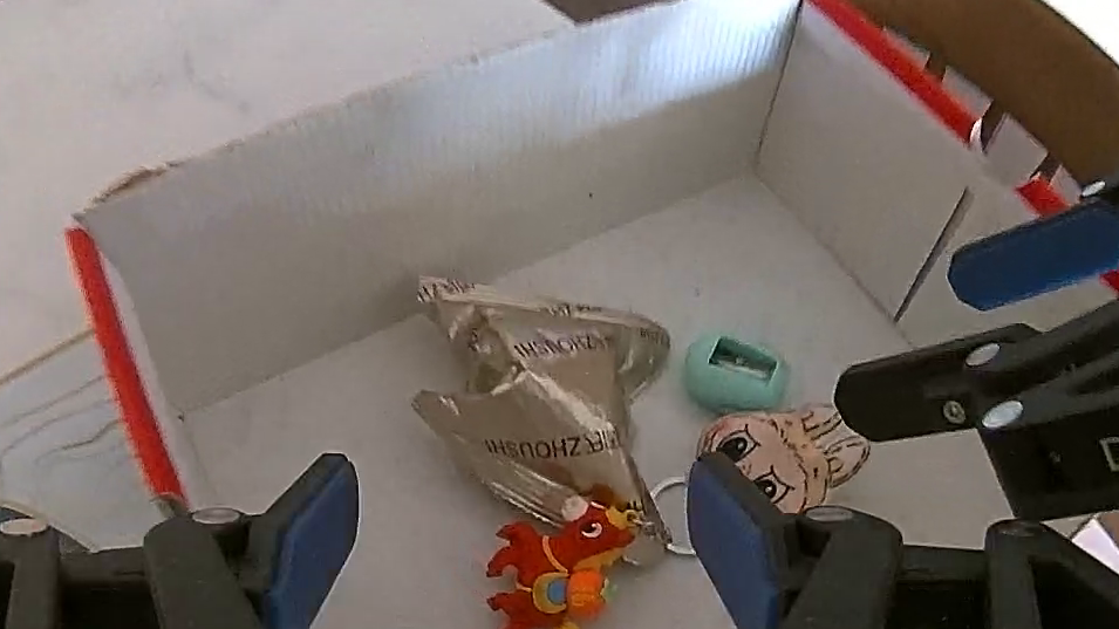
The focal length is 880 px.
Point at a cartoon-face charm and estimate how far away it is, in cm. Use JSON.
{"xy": [803, 452], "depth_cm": 27.6}
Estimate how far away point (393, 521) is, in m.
0.28
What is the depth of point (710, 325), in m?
0.34
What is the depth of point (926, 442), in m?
0.31
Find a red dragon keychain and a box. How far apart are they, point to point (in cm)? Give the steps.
Red dragon keychain: at (563, 574), depth ≈ 25.9 cm
Box: at (738, 162), depth ≈ 38.8 cm
Gap in the image plane ≈ 16.5 cm
Depth gap = 38.8 - 25.9 = 12.9 cm
Total distance = √(gap in the image plane² + depth gap²) = √(16.5² + 12.9²) = 20.9 cm
